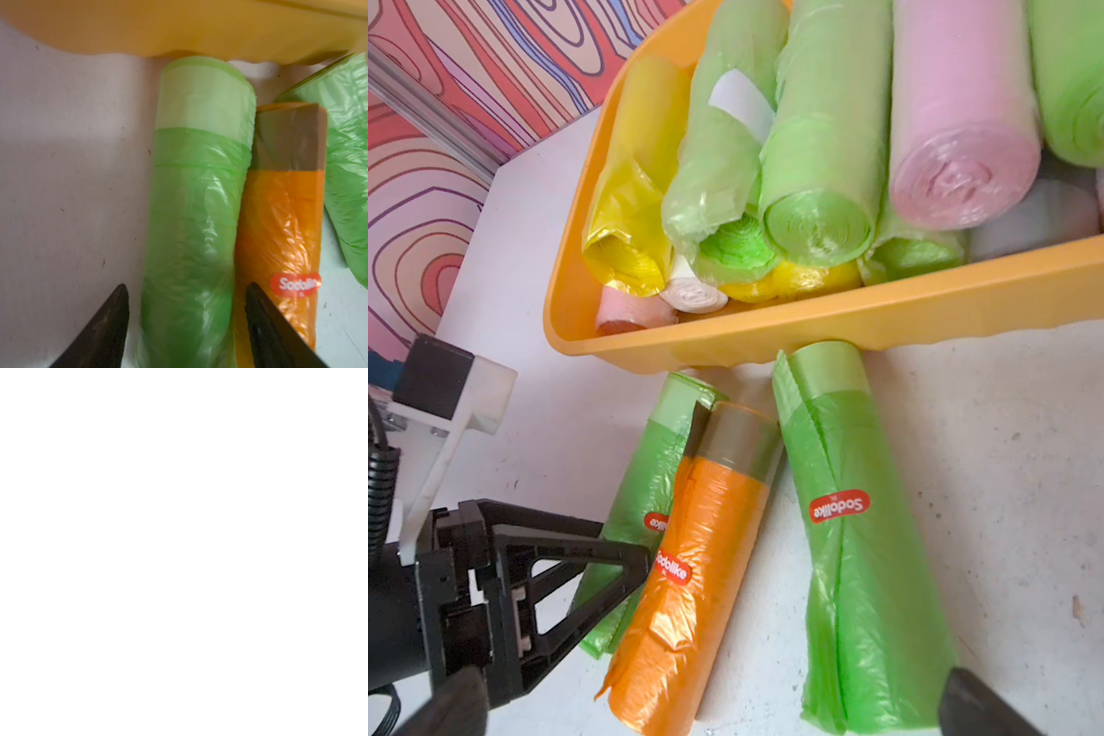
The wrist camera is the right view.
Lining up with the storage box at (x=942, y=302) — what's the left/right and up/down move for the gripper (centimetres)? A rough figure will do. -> right 8, up 5
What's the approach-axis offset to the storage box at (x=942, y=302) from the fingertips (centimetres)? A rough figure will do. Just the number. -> 11
